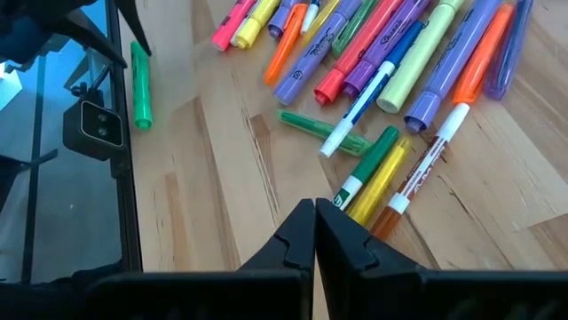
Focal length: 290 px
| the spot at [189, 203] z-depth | 0.260 m |
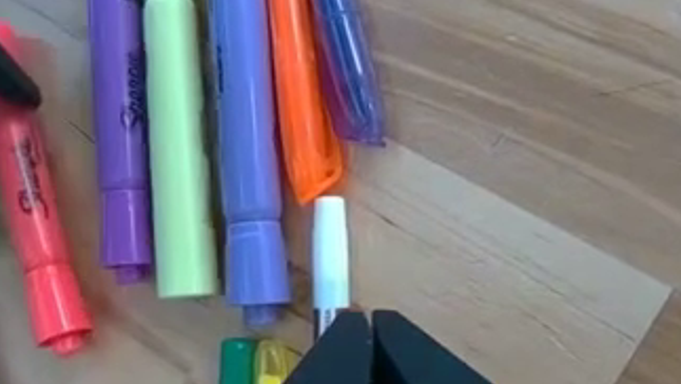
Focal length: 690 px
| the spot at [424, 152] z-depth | 0.187 m |
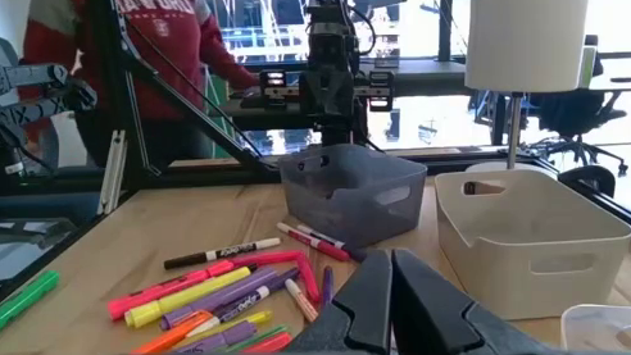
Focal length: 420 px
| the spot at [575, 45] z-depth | 0.509 m |
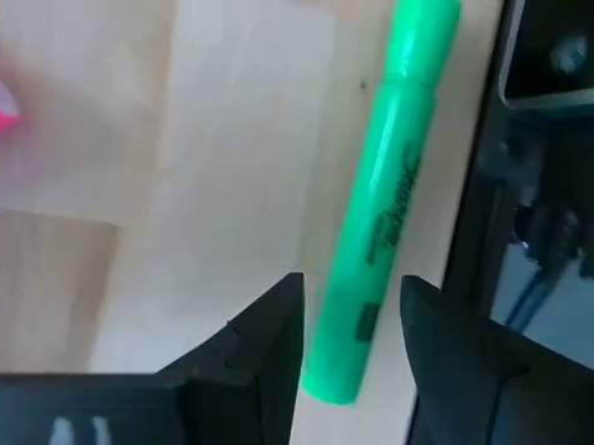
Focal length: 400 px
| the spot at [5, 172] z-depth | 0.109 m |
